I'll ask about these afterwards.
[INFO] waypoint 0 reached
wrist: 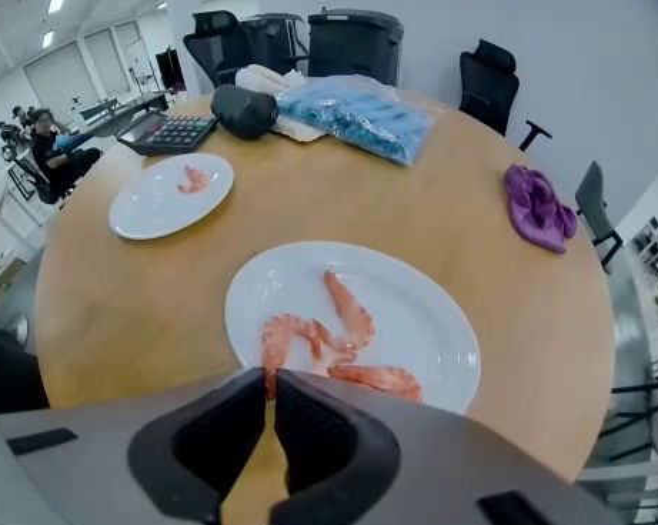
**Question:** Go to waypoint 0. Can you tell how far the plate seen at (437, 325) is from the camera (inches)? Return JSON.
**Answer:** {"answer_in": 5.9}

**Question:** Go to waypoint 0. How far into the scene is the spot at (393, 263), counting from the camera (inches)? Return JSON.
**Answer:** {"answer_in": 6.7}

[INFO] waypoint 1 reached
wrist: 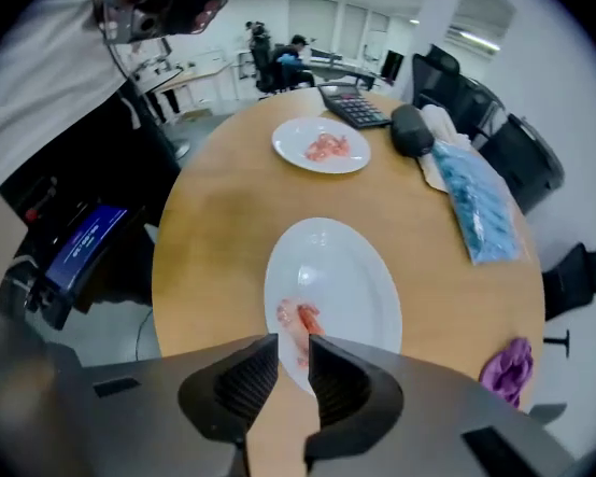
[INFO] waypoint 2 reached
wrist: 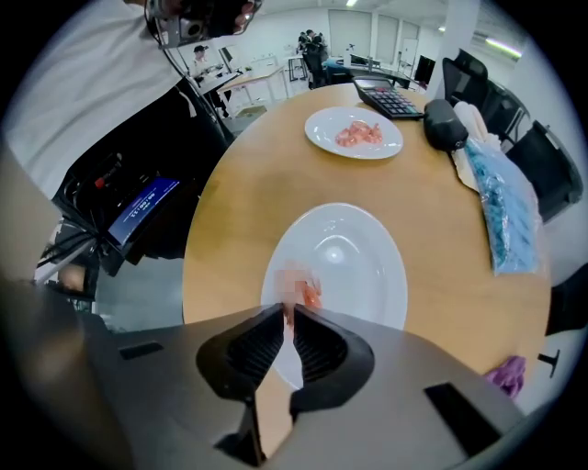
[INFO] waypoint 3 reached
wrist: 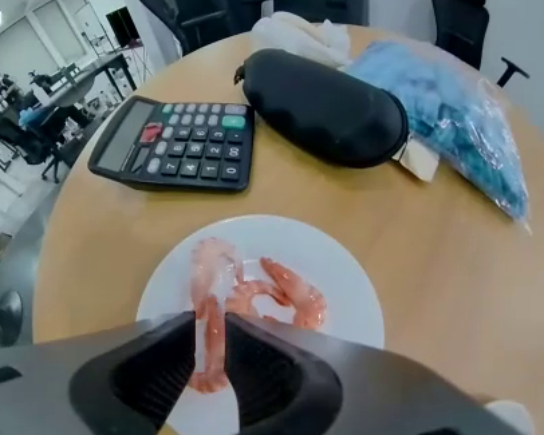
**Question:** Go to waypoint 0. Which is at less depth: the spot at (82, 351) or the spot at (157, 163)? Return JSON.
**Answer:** {"answer": "spot at (82, 351)"}

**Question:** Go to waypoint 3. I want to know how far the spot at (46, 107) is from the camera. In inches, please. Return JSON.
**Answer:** {"answer_in": 32.0}

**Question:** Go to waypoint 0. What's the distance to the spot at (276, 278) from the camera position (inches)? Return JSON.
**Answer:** {"answer_in": 5.9}

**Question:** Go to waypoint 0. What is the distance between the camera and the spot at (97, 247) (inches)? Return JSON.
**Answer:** {"answer_in": 5.7}

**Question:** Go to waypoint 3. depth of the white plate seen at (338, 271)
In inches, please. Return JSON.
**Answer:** {"answer_in": 5.2}

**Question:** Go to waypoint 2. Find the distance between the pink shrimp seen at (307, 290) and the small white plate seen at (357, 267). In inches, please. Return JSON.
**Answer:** {"answer_in": 2.0}

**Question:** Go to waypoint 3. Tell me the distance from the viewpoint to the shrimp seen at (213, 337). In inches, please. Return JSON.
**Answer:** {"answer_in": 4.4}

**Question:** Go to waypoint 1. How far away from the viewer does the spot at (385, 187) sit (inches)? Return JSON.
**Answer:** {"answer_in": 8.6}

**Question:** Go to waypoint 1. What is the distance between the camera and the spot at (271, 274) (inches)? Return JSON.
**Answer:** {"answer_in": 5.8}

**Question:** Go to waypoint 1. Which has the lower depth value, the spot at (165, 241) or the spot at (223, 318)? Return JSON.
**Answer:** {"answer": "spot at (223, 318)"}

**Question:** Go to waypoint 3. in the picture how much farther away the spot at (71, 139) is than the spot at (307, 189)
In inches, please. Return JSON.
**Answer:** {"answer_in": 46.6}

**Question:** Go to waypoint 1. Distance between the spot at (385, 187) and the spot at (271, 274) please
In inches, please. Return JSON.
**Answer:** {"answer_in": 7.9}

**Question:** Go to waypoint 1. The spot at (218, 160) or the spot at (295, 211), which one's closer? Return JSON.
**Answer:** {"answer": "spot at (295, 211)"}

